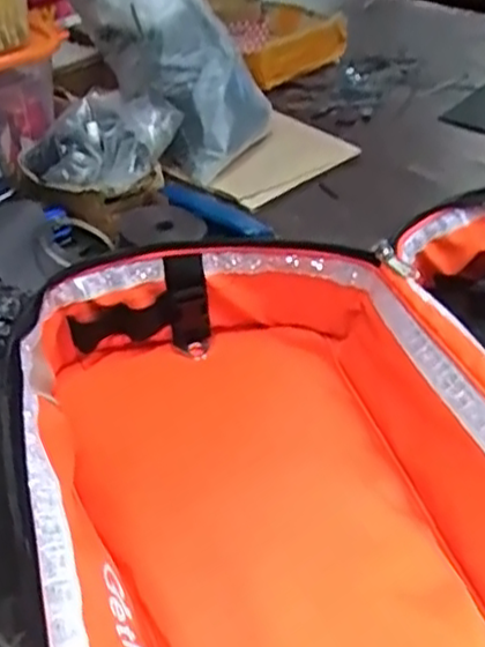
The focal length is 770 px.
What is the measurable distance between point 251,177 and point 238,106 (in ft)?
0.301

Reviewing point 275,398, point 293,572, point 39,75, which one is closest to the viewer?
point 293,572

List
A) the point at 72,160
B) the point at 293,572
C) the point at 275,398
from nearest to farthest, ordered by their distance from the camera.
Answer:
the point at 293,572 < the point at 275,398 < the point at 72,160

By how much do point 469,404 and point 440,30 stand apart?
1.099 metres

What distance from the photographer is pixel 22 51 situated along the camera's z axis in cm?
90.4

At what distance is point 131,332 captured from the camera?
2.351 ft

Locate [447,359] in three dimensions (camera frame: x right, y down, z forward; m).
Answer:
(0.158, 0.028, 0.607)

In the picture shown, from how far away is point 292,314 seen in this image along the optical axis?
0.772 meters

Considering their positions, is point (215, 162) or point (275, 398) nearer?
point (275, 398)

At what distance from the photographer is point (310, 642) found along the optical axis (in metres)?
0.495

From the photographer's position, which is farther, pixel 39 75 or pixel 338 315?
pixel 39 75

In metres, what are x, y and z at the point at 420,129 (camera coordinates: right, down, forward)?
(0.257, -0.279, 1.132)

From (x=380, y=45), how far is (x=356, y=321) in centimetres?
85.0

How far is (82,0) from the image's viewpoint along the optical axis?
99.4 cm

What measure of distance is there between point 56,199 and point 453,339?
530 millimetres

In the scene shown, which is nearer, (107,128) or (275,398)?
(275,398)

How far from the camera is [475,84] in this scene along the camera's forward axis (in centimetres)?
130.2

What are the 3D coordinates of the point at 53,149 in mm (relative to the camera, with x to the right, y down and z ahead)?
(-219, -202, 883)

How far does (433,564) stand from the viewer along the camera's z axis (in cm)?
53.6

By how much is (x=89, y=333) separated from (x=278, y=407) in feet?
0.622

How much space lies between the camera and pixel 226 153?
3.264 feet

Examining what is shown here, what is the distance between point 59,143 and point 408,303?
18.19 inches

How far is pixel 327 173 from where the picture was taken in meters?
1.019
